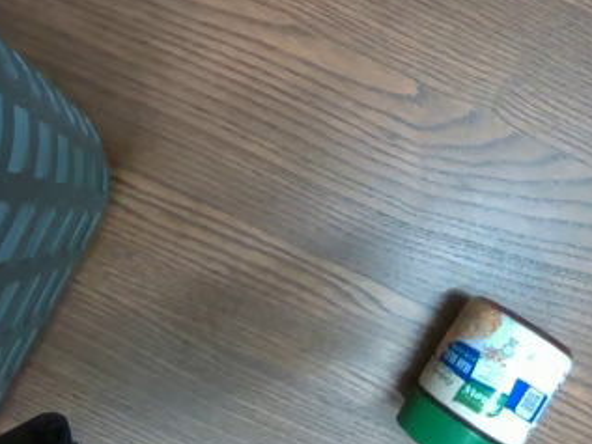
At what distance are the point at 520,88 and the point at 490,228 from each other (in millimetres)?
90

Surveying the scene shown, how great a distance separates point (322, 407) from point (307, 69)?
0.20 metres

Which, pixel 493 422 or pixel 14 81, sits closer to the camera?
pixel 14 81

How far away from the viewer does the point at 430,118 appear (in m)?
0.37

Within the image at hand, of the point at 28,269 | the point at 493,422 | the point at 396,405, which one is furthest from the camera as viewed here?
the point at 396,405

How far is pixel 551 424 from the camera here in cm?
35.8

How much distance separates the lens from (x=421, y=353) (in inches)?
14.30

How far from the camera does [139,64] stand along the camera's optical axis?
377mm

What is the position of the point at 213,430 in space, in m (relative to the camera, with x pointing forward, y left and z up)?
(0.367, 0.048, -0.124)

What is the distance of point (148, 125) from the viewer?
0.38m

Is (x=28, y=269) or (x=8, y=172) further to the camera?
(x=28, y=269)

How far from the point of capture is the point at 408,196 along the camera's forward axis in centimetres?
36.7

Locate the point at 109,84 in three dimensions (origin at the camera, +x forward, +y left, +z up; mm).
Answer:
(377, 108, 81)

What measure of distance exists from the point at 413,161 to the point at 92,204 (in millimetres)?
182

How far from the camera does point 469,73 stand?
36.9 cm

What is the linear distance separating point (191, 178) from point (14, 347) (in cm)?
13.1

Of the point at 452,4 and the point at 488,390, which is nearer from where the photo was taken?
the point at 488,390

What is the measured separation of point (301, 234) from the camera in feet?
1.21

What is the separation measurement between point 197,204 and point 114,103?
0.08 metres

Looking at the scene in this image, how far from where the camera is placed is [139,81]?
14.82 inches

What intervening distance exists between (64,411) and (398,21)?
307 mm

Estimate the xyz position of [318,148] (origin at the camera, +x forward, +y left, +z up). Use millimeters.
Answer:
(371, -15, 45)

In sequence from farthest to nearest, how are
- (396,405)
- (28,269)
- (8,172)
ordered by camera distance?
1. (396,405)
2. (28,269)
3. (8,172)
